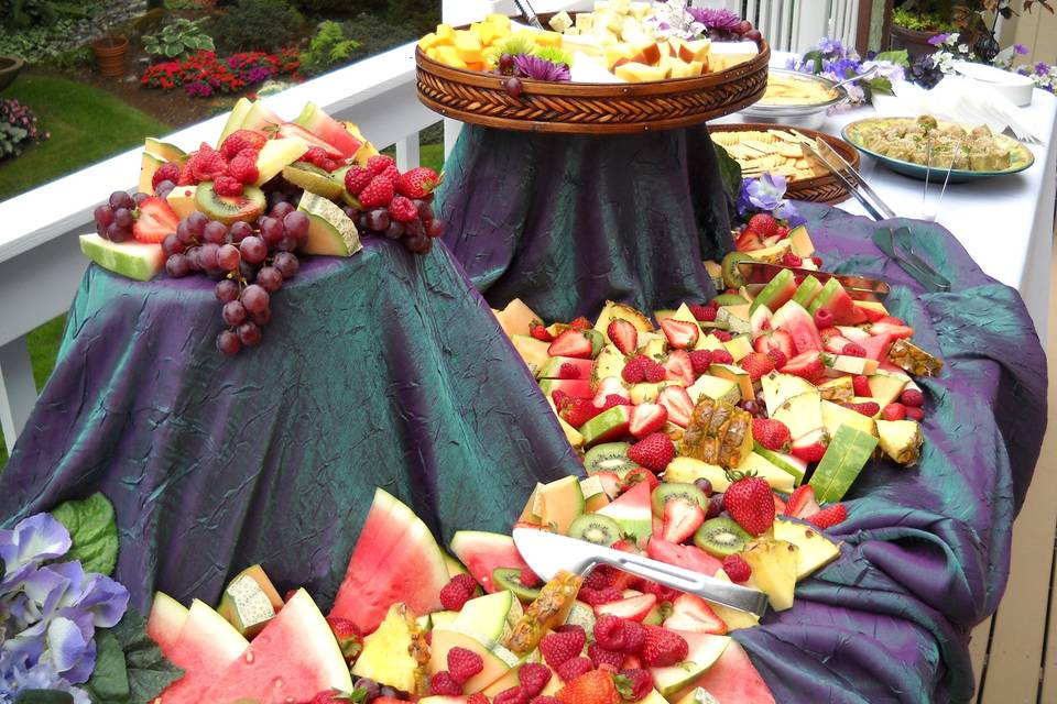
What's the biggest dimension of the appetizer platter near (938, 149) (cm)? Return JSON. -> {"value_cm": 36}
What's the camera's distance to the appetizer platter near (938, 149) (cm)? Return JSON. -> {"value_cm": 290}
What length does the wicker tray near (590, 98) have (cm)? Return JSON. -> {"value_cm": 44}
What's the z-distance of the wicker tray near (590, 98) from the camera (cm)? Return JSON. -> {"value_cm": 202}
